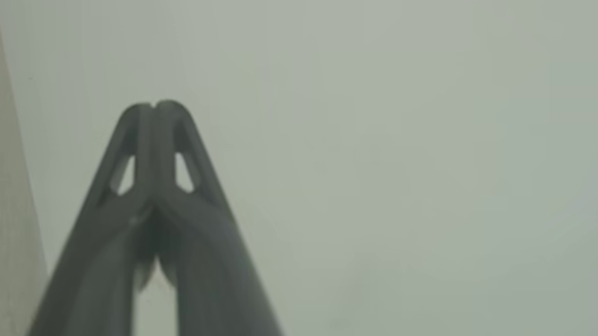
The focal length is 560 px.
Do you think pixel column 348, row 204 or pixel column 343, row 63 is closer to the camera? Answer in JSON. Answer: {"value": "pixel column 343, row 63"}
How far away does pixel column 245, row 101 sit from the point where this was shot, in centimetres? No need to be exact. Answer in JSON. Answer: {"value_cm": 71}
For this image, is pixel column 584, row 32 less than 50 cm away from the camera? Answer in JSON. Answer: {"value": false}
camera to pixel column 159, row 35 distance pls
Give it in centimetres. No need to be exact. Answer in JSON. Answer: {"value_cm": 63}
